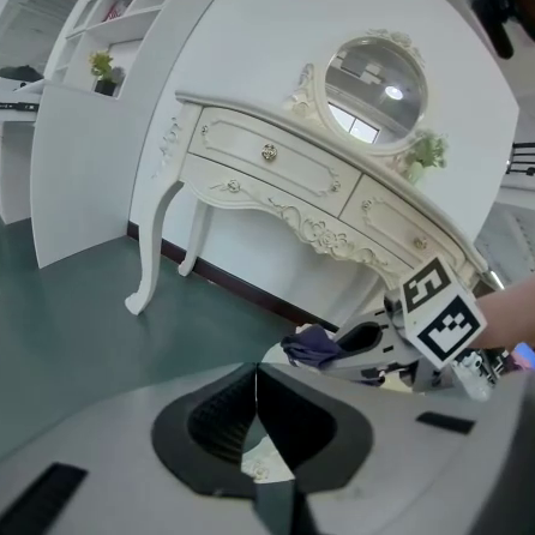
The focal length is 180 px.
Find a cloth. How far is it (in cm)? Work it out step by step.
Position in the image: (311, 347)
Opposite edges: (302, 331), (321, 365)
Apparent size = sqrt((321 - 302)**2 + (365 - 331)**2) = 39 px
Physical size ~ 5.2 cm
Distance = focal length * physical size / apparent size = 180 * 5.2 / 39 = 24.0 cm
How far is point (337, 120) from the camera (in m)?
0.591
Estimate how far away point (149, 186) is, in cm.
43.2
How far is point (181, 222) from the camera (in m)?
0.947
